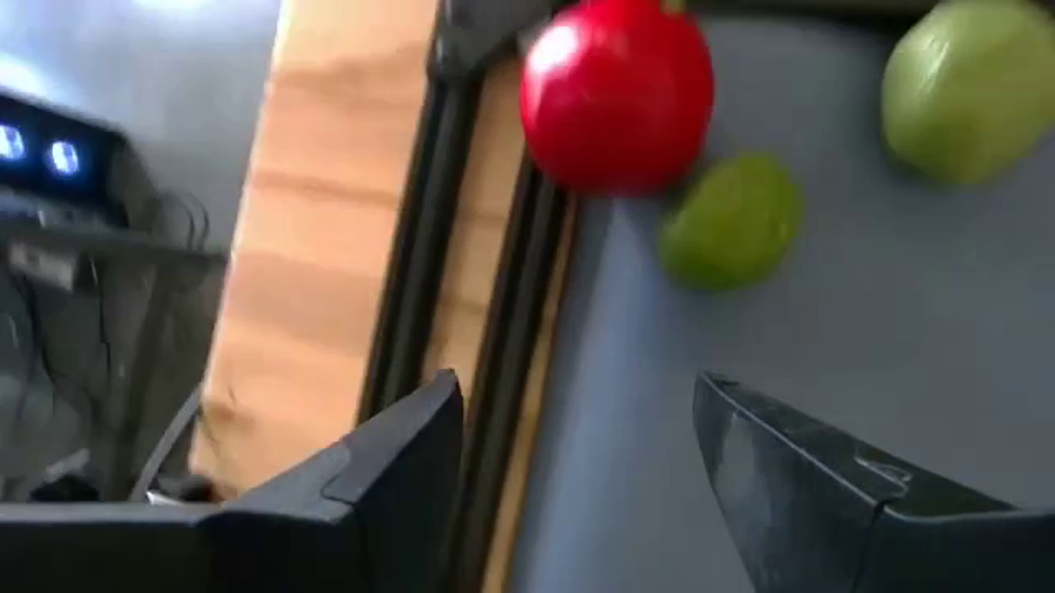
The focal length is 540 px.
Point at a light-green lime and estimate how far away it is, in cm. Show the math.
Position in the image: (727, 236)
Opposite edges: (689, 284), (781, 166)
Span in the image = √((781 − 689)² + (284 − 166)²) = 150 px
Real span ≈ 4.8 cm
Distance from the camera = focal length × real span / span in the image = 540 × 4.8 / 150 = 17.3 cm
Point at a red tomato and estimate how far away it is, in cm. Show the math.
Position in the image: (617, 84)
Opposite edges: (520, 96), (712, 96)
Span in the image = 712 − 520 = 192 px
Real span ≈ 6.5 cm
Distance from the camera = focal length × real span / span in the image = 540 × 6.5 / 192 = 18.3 cm
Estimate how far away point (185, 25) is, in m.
1.50
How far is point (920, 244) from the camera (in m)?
0.20
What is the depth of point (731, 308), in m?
0.22
